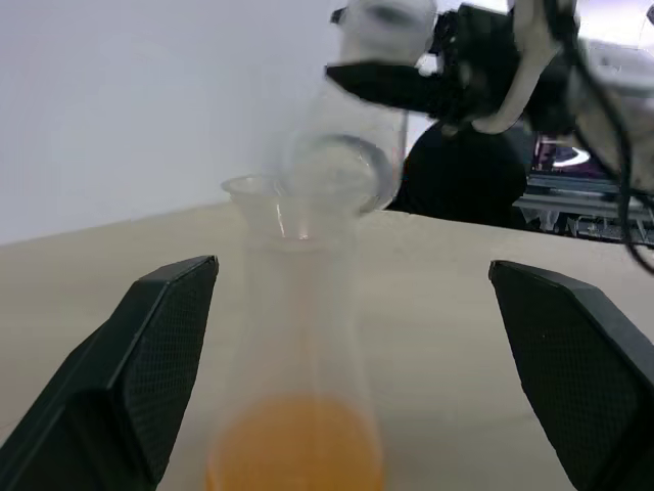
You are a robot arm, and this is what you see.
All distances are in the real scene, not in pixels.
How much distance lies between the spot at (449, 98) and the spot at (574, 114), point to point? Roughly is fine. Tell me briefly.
Best guess: 7 centimeters.
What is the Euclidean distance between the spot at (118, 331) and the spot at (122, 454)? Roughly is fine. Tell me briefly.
Approximately 2 centimeters.
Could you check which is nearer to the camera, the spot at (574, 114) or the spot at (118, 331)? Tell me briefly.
The spot at (118, 331), I think.
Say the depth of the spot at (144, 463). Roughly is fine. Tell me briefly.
6 centimeters.
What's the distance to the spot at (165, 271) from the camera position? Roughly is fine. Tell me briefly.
Around 8 centimeters.
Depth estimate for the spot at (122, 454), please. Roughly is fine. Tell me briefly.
6 centimeters or so.
